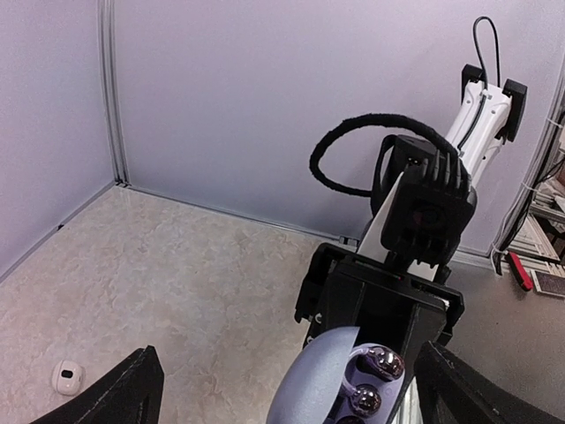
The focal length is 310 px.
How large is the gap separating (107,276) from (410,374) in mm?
551

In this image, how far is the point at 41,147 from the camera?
1.743ft

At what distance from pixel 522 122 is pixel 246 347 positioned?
2.172ft

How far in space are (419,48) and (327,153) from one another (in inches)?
11.39

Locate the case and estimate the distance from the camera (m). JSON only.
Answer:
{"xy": [322, 384], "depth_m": 0.091}

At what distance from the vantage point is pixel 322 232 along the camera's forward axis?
2.414ft

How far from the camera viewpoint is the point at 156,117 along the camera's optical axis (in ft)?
2.32

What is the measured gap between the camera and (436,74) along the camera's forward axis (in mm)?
498

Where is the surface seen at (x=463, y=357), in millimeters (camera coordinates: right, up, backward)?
(302, -243, -426)

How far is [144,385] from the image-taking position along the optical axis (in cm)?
8.2

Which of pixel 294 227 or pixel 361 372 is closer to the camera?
pixel 361 372

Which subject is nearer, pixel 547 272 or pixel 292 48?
pixel 292 48

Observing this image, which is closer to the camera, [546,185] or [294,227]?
[294,227]

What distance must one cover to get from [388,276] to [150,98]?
713 millimetres

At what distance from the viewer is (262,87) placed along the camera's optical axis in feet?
1.99

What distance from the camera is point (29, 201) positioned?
530 mm

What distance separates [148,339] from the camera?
0.42 metres

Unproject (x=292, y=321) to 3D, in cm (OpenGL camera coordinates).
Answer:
(1.5, -17.5, -48.5)
